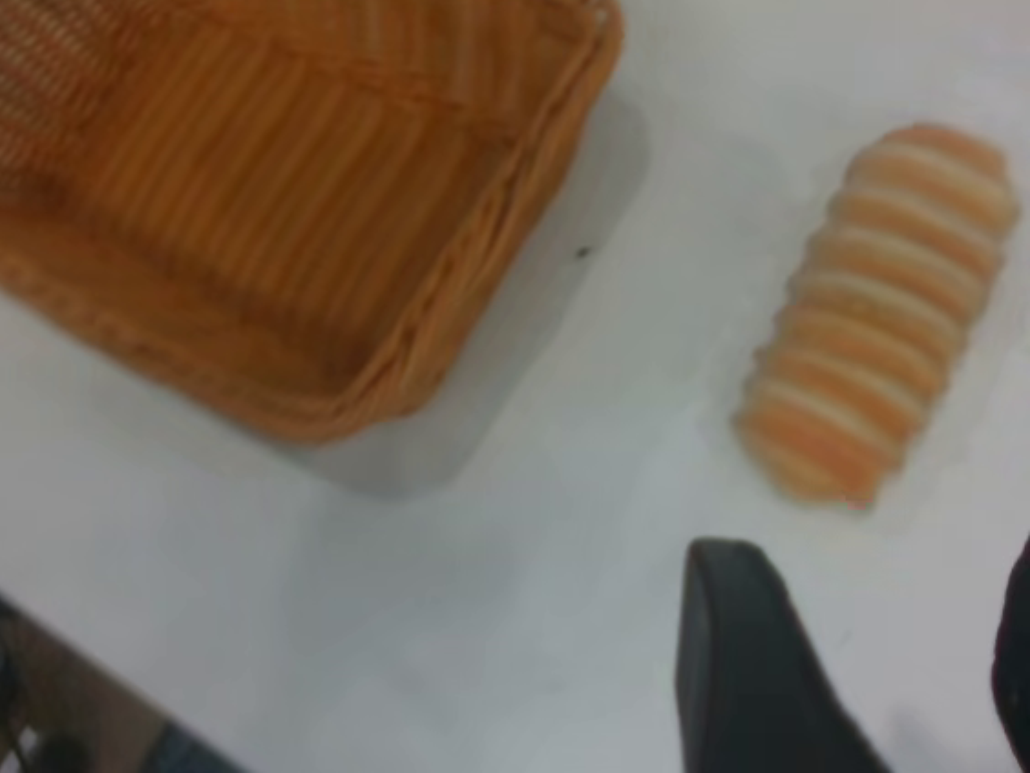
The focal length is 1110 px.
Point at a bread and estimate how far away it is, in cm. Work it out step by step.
Position in the image: (881, 337)
Edges: (790, 493), (965, 133)
Span in pixels = √((965 - 790)² + (493 - 133)²) = 400 px
Actual span ≈ 15.0 cm
Distance = focal length · actual span / span in pixels = 1110 · 15.0 / 400 = 41.6 cm
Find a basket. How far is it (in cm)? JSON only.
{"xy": [320, 419], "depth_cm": 36.5}
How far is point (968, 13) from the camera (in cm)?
46.3
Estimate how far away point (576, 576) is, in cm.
42.0
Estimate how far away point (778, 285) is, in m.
0.441
